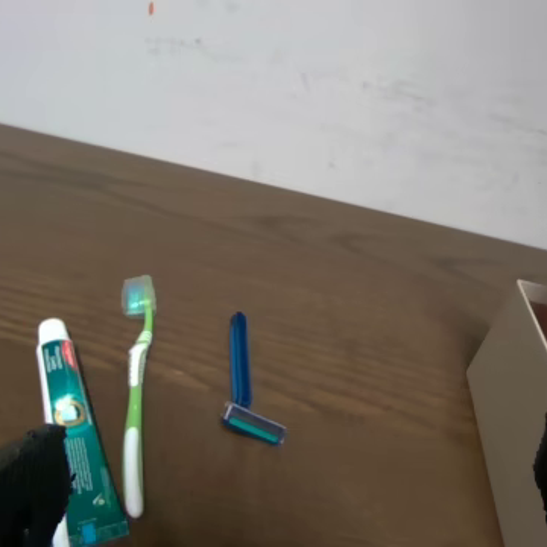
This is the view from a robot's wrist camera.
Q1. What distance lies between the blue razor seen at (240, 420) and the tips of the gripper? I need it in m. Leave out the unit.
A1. 0.213

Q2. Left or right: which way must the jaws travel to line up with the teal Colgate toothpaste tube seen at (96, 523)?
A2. left

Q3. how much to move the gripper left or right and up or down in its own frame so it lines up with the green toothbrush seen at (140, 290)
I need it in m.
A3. left 0.116, down 0.102

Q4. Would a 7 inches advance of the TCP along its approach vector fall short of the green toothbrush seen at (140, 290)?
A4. Yes.

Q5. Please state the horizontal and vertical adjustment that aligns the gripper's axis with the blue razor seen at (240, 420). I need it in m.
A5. left 0.032, down 0.139

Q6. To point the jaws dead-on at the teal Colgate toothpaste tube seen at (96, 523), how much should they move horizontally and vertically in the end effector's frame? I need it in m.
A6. left 0.093, down 0.135

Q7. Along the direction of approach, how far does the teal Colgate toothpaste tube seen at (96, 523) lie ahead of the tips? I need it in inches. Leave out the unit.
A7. 3.3

